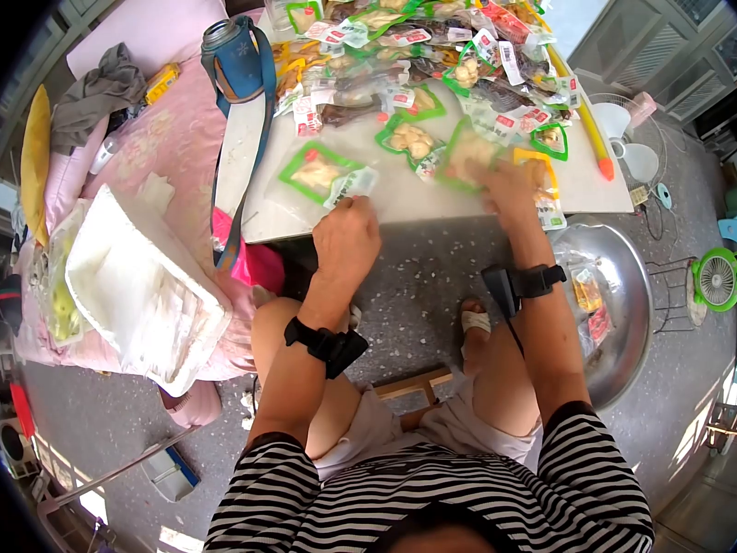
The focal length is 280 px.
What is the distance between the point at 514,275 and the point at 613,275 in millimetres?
885

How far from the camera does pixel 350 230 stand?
318 mm

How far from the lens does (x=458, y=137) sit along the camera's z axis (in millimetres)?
348

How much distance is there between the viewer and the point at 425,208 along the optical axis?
0.384m

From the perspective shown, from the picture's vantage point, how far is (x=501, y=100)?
15.12 inches

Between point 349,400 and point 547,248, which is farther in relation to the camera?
point 349,400

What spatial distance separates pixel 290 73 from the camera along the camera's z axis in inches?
16.40

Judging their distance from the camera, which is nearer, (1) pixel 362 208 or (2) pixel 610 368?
(1) pixel 362 208

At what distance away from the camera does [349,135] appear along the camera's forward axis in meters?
0.404

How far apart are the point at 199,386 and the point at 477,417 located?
0.835 m

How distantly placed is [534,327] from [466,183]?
209 millimetres

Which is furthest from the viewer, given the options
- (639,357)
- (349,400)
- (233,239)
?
(639,357)

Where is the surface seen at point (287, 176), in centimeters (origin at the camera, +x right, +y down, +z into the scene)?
(-12.5, -15.0, 39.7)

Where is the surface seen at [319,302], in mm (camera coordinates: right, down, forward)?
(-56, 30, 322)

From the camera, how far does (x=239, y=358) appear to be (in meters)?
0.427

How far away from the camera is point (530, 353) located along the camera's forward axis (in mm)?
312

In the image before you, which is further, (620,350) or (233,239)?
(620,350)

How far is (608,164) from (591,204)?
0.379 ft

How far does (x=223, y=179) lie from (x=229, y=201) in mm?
49

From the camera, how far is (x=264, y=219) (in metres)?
0.393

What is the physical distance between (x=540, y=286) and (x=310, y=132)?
1.334 ft

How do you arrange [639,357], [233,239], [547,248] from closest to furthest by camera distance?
[547,248] < [233,239] < [639,357]

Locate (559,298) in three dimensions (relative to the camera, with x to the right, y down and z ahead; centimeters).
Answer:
(23.0, 2.7, 28.4)
